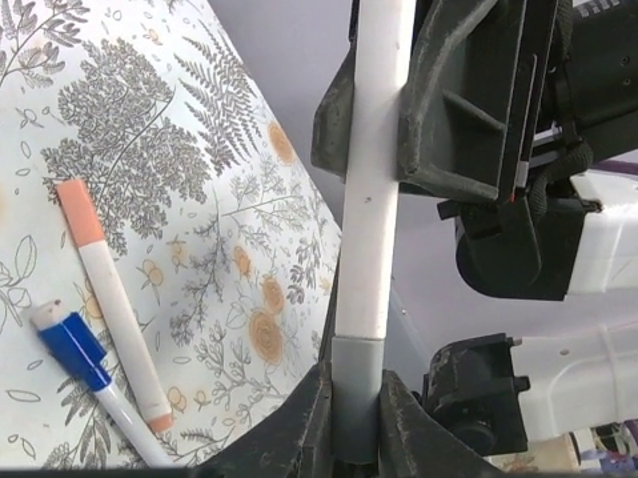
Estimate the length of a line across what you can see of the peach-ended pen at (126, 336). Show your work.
Actual size ≈ 12.3 cm
Edge pixels: (68, 180), (162, 430)
Size in pixels = √((162 − 68)² + (430 − 180)²) = 267 px
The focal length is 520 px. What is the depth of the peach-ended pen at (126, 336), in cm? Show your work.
Distance from the camera = focal length × actual size / size in pixels = 520 × 12.3 / 267 = 24.0 cm
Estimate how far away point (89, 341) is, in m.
0.213
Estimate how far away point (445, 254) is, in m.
0.658
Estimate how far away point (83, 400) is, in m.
0.219
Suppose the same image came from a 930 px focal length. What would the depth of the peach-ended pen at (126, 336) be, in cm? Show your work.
Distance from the camera = focal length × actual size / size in pixels = 930 × 12.3 / 267 = 42.8 cm
